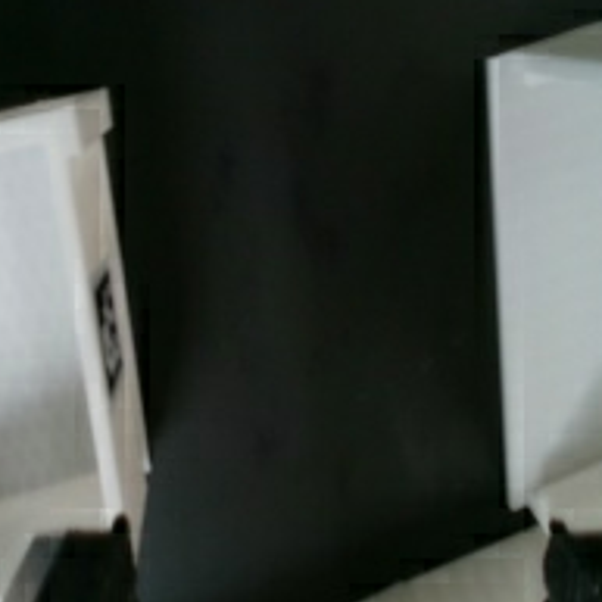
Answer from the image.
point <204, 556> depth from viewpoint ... 8.3in
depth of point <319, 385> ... 8.1in
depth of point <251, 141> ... 7.4in
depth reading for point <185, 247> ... 7.4in
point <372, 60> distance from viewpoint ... 7.5in
